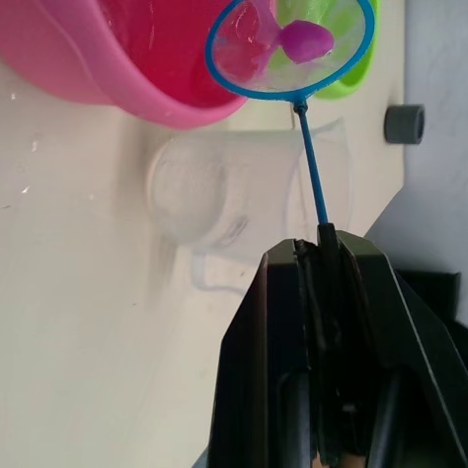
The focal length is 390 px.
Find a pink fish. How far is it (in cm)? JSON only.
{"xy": [305, 39], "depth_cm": 16.7}
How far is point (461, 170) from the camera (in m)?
0.80
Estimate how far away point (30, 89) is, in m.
0.18
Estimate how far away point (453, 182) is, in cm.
81.7
